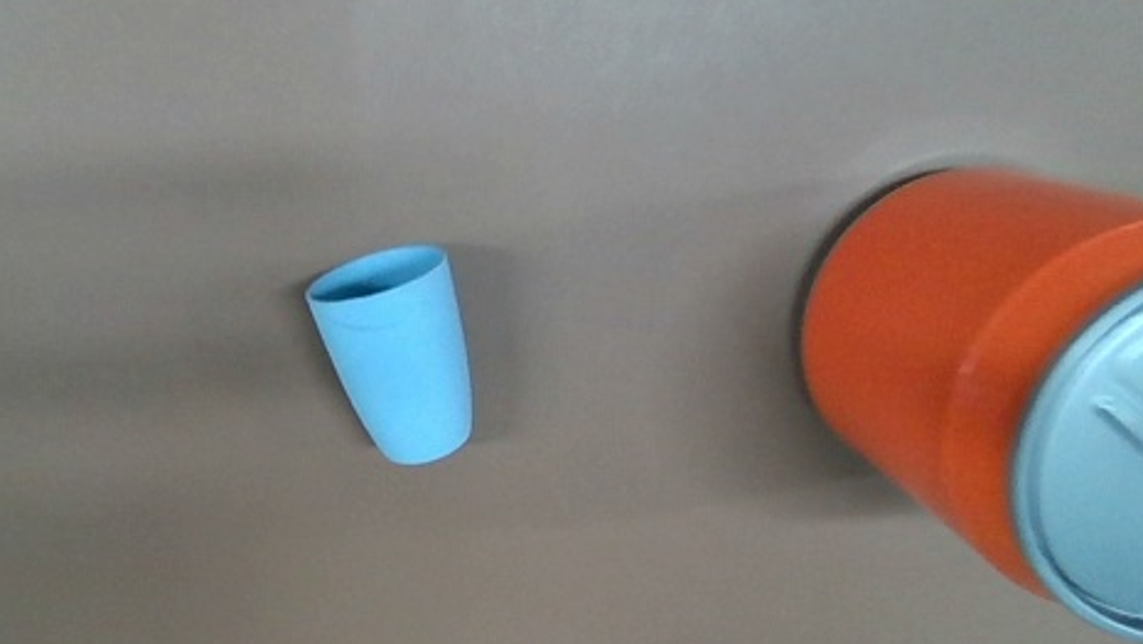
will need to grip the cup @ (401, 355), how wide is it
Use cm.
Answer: Just about 7.3 centimeters.
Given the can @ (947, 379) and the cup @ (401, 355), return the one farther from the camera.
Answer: I'd go with the cup.
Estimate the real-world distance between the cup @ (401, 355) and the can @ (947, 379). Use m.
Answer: Estimated: 0.252 meters.
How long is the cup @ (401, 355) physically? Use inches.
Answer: I'd put the cup @ (401, 355) at 4.7 inches.
